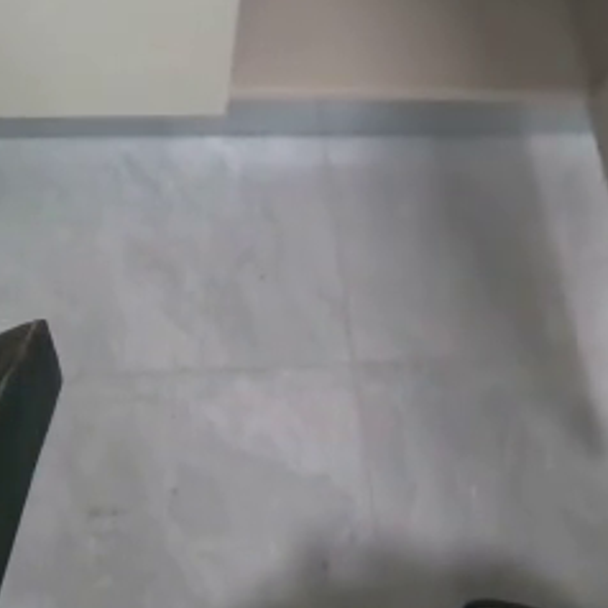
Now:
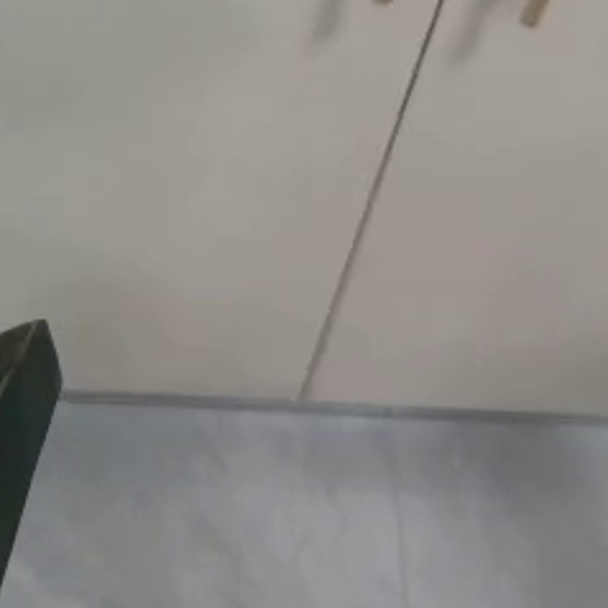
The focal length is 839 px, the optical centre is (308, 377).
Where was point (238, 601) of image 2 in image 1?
[174, 317]
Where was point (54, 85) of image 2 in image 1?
out of view
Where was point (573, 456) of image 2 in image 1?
[506, 164]
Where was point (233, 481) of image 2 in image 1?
[162, 206]
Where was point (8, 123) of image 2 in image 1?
out of view
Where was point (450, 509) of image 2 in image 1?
[381, 222]
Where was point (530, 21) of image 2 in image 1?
out of view
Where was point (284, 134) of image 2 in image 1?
out of view
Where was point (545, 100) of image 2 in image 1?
out of view
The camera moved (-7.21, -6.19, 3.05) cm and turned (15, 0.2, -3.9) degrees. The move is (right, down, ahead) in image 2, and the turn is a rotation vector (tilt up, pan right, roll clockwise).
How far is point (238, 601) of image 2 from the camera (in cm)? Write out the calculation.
Match in image 1: (174, 317)
Lens distortion: small
With the camera's turn undone = (174, 317) rotated by (-15, -0.2, 3.9) degrees = (166, 529)
Parallax in x = 166 − 238 = -72 px
Pixels from centre = 166 − 308 = -142 px
Depth = (focal length × move right − pixels from centre × move ahead) / parallax = (839 × (-7.21) − (-142) × 3.05) / (-72) = (-6049.19 − (-433.1)) / (-72) = -5616.09 / (-72) = 78.0 cm
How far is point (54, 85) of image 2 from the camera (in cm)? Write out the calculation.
Match in image 1: out of view, so can't triangulate
Depth ≈ 46.3 cm
